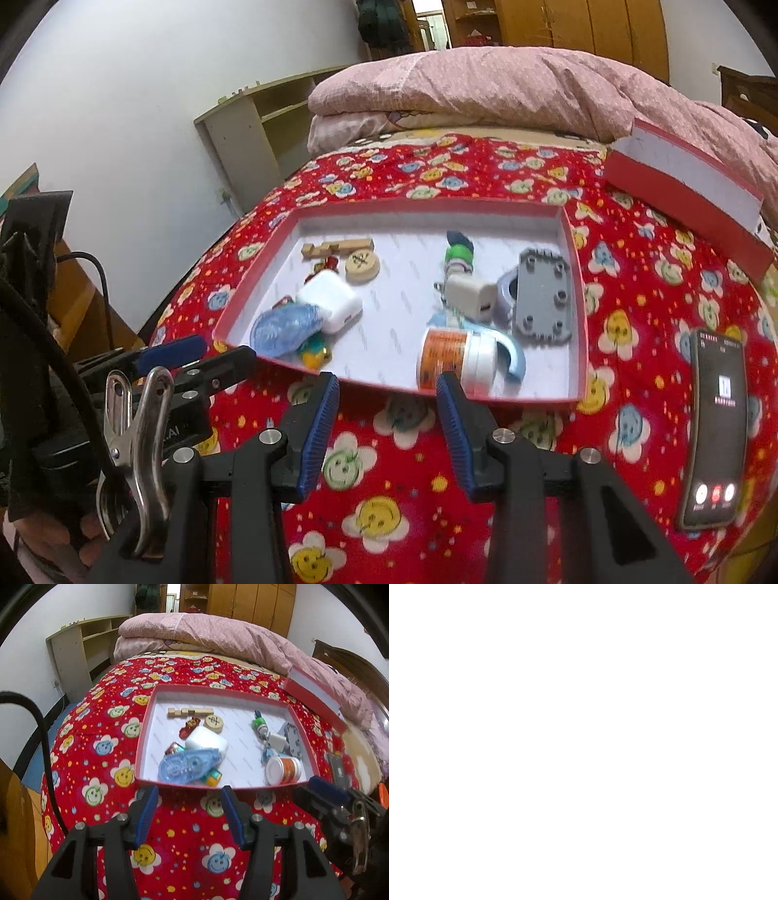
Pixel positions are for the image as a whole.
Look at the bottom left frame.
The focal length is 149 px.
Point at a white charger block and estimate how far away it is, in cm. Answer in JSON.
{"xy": [206, 742], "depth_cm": 19.5}
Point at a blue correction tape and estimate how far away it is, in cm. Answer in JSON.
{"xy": [187, 765], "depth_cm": 17.6}
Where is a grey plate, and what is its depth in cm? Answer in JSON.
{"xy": [293, 739], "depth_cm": 22.7}
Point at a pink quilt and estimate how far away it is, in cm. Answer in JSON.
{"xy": [218, 634], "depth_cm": 54.6}
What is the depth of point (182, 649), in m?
0.59
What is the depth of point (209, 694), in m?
0.26
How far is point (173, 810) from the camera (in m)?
0.17
